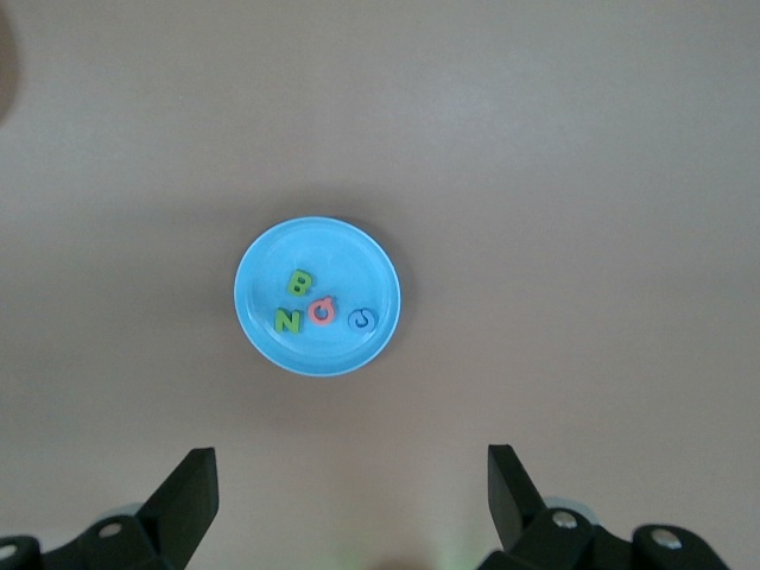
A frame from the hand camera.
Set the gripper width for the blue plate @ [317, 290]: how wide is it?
I'd put it at 7.8 in.
